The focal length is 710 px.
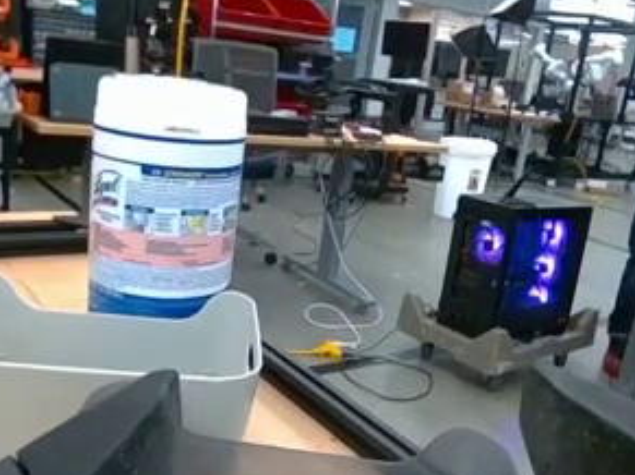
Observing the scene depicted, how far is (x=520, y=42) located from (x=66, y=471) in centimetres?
559.6

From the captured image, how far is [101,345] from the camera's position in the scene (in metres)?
0.503

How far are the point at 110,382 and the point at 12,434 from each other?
0.067 meters

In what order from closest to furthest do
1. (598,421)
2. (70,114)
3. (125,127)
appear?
(598,421) → (125,127) → (70,114)

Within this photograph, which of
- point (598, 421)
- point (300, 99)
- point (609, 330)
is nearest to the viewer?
point (598, 421)

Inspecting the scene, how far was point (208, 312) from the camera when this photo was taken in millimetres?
506

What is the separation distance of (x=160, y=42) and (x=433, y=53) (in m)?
2.319

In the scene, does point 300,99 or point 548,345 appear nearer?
point 548,345

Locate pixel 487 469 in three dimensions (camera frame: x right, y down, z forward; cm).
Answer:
(8.9, 12.2, 36.9)

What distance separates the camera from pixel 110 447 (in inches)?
2.93

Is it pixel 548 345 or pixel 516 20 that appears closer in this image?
pixel 548 345

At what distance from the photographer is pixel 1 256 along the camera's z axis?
2.556 ft

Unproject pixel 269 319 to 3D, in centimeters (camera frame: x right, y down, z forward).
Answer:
(-21.4, 36.0, 309.7)

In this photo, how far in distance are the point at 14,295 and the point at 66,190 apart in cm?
288.7

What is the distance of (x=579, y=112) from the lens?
5.257 metres

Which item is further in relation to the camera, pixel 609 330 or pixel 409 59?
pixel 409 59

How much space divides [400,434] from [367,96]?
3965 millimetres

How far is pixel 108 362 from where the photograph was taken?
505 mm

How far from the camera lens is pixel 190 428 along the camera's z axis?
0.378 metres

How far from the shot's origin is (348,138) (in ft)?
10.908

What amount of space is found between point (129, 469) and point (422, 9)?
582.0 cm

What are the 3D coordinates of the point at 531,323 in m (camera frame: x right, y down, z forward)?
(0.867, 0.354, 2.922)

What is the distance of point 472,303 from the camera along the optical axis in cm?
284.8
